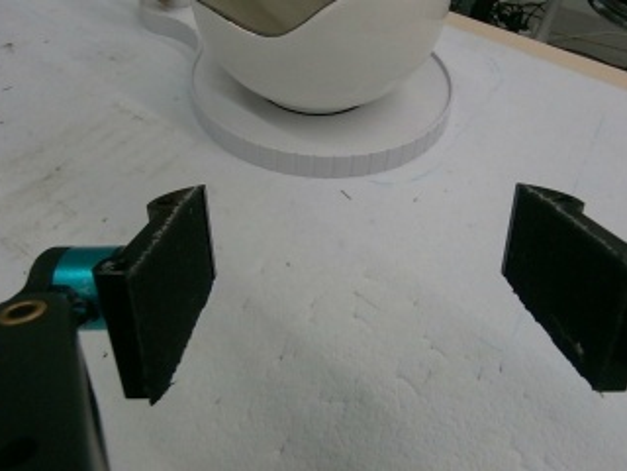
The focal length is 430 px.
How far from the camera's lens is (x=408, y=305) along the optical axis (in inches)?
7.24

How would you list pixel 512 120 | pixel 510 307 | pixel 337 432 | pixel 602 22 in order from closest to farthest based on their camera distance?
1. pixel 337 432
2. pixel 510 307
3. pixel 512 120
4. pixel 602 22

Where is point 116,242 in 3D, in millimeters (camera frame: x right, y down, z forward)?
(-91, 3, 199)

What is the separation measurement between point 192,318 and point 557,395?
0.471ft

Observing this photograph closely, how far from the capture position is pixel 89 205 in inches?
8.40

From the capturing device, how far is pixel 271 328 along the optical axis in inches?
6.90

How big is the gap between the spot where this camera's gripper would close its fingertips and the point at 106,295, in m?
0.06

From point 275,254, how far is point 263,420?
74 millimetres

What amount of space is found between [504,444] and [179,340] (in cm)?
12.5

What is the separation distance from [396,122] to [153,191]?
139 millimetres

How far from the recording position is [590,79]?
307 mm

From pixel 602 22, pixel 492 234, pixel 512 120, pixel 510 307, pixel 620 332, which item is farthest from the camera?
pixel 602 22

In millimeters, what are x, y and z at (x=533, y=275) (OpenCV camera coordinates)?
(52, 9, 98)

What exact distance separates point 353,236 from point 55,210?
0.478ft

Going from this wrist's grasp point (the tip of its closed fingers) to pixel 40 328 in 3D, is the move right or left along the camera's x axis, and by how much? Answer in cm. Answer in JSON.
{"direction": "left", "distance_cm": 5.3}

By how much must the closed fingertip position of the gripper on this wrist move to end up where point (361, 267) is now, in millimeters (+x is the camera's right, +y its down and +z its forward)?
(10, 8, 83)

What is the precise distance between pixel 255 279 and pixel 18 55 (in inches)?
9.84

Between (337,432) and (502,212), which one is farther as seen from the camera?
(502,212)

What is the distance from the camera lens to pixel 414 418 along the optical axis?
155 millimetres

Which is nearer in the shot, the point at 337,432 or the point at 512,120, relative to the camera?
the point at 337,432

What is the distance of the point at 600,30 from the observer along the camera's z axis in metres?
1.77

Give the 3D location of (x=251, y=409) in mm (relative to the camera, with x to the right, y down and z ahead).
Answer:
(-22, 63, 155)

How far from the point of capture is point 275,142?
229 millimetres

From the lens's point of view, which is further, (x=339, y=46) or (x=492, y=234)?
(x=492, y=234)

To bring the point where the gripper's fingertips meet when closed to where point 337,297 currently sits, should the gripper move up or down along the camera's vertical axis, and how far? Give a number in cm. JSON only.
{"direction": "down", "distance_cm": 2.0}

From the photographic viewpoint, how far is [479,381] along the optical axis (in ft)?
0.54

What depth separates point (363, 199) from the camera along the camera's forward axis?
222 millimetres
